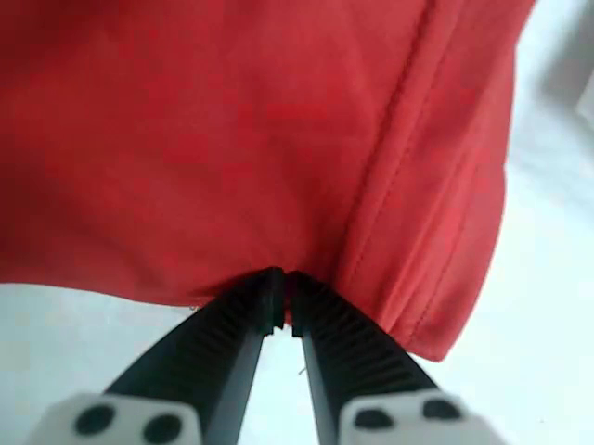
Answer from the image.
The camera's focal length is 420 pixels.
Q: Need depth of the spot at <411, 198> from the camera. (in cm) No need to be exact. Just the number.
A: 13
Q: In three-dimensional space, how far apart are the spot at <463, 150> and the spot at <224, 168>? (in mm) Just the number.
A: 71
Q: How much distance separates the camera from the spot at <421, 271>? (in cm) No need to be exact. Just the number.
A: 13
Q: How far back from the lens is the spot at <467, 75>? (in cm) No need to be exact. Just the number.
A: 12
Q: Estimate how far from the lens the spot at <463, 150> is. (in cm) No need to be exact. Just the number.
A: 12
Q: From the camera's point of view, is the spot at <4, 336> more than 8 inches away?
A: no
